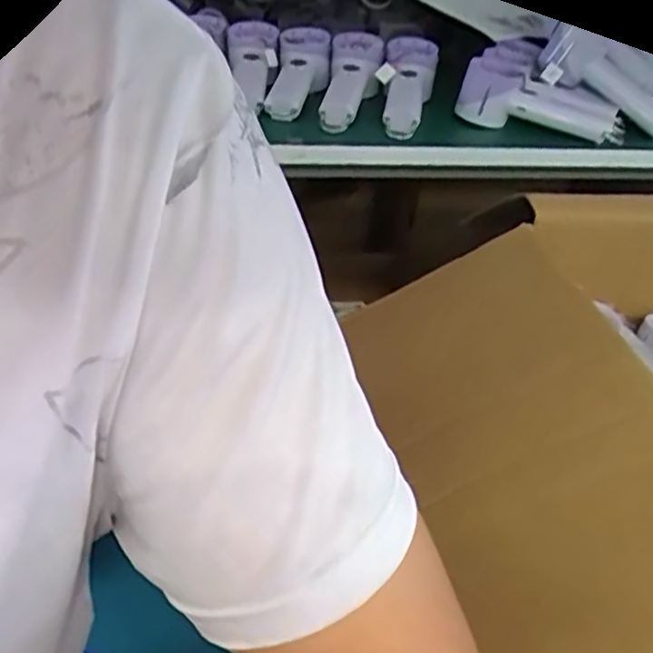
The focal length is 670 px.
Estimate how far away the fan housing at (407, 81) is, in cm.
79.9
